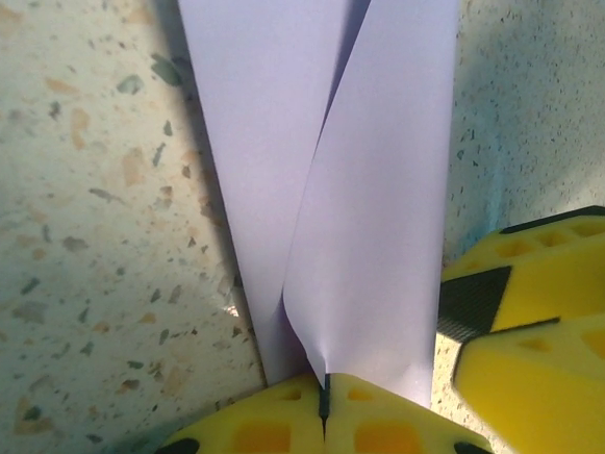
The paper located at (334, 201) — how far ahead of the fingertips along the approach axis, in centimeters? 1.2 cm.
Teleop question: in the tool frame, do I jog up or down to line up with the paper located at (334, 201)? Up.
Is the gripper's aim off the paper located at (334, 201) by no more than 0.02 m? No.
